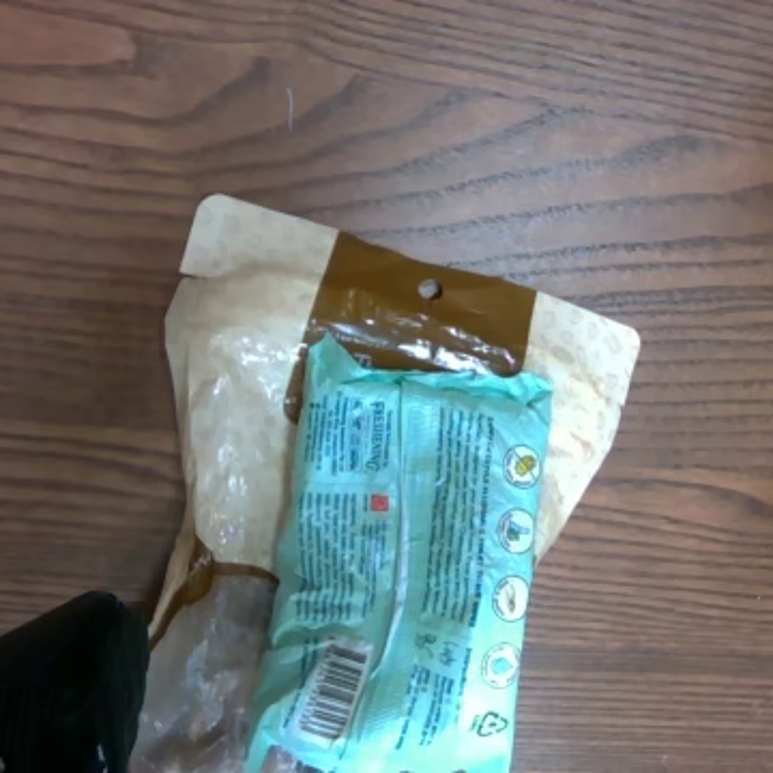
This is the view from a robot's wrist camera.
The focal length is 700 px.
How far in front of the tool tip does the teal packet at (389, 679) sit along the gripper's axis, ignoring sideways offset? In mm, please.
Roughly 71 mm.
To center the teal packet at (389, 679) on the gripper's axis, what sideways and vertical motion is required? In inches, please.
0.9 in to the left, 3.5 in down.
